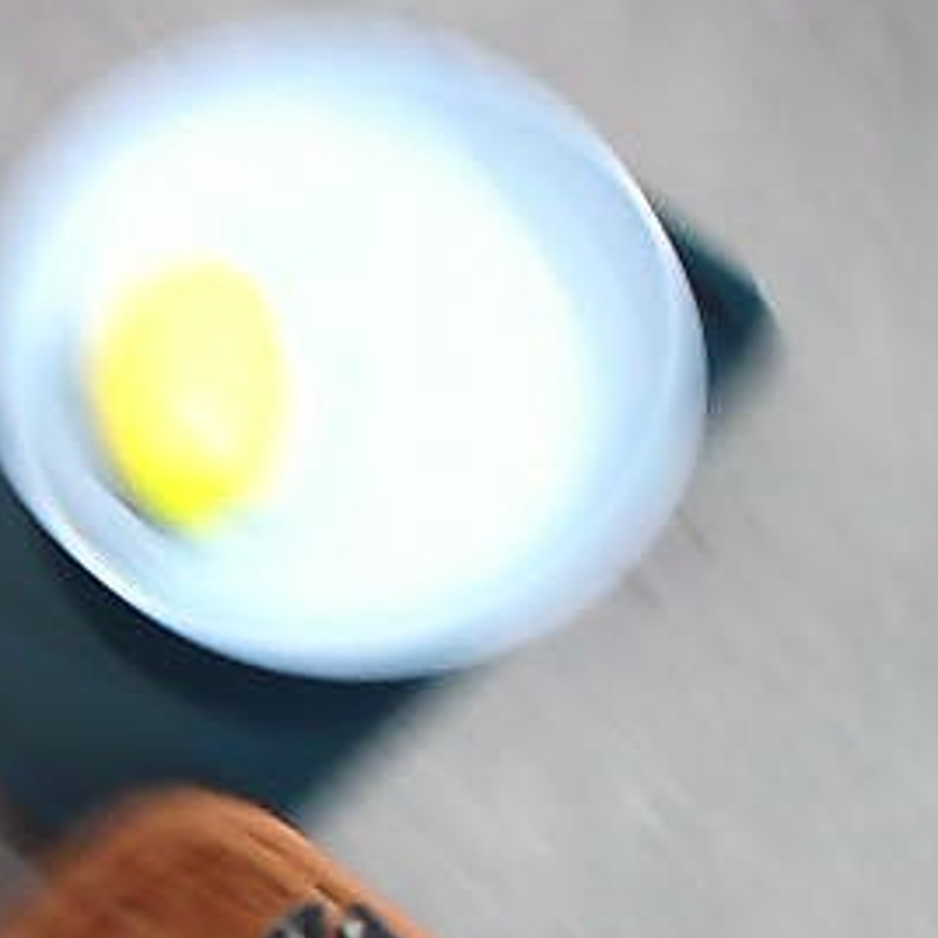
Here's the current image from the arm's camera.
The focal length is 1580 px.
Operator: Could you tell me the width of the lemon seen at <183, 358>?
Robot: Approx. 53 mm.
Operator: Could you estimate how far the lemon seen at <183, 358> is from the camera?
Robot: Approx. 427 mm.
